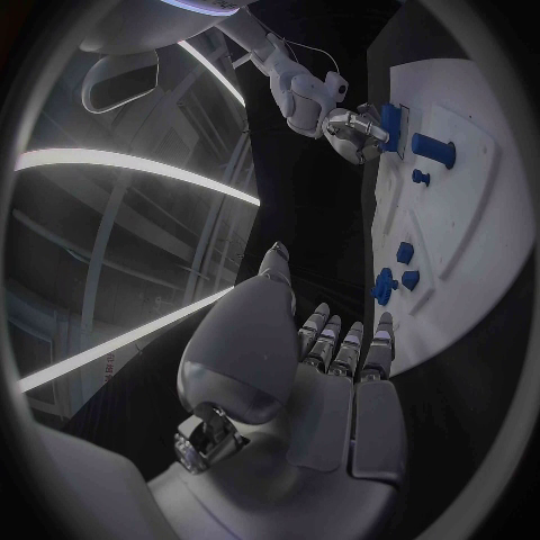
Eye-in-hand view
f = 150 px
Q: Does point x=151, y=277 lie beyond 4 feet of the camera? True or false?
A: True.
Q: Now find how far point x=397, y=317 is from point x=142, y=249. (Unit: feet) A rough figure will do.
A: 8
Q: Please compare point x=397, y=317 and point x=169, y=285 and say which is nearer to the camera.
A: point x=397, y=317
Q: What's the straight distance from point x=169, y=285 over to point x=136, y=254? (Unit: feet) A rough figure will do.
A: 2
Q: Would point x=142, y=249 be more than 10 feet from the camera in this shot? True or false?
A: False.
